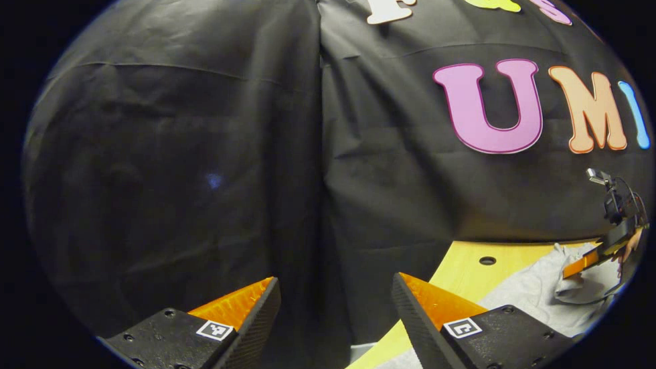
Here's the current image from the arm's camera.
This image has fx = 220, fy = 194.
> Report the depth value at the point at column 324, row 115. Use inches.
27.9
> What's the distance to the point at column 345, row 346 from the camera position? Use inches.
30.1
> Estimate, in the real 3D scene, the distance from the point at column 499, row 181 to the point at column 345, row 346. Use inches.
41.4
